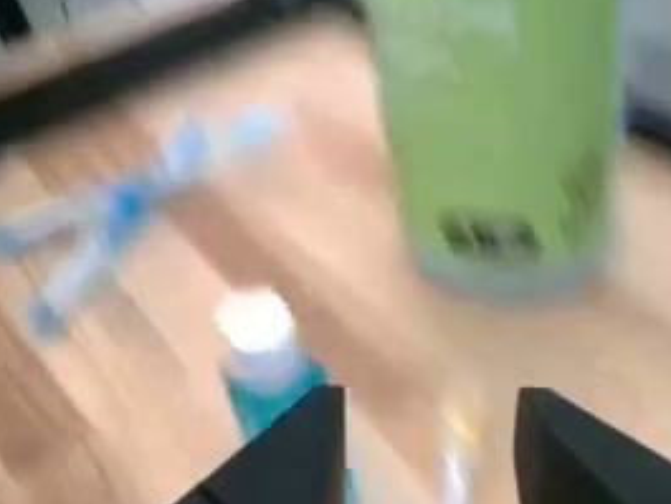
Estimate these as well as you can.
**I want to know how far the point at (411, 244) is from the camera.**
The camera is 15.7 in from the point at (411, 244).

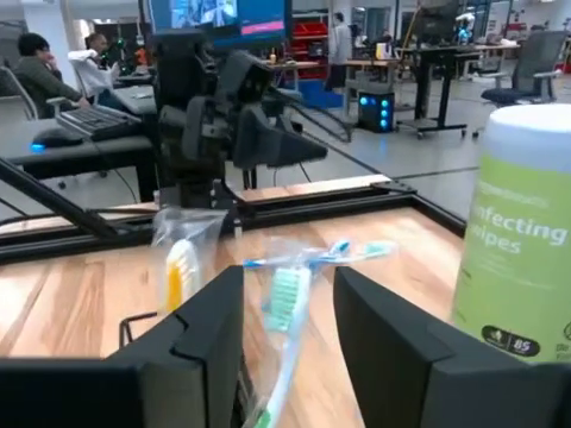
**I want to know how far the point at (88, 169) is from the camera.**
The camera is 35.0 in from the point at (88, 169).

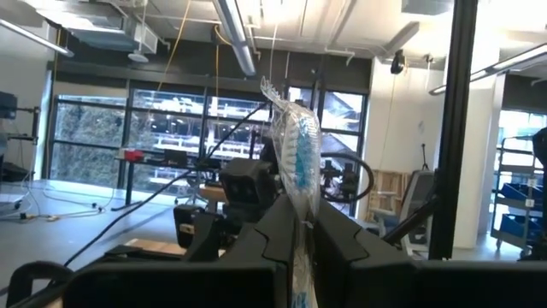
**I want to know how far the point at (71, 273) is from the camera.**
The camera is 19.8 in from the point at (71, 273).

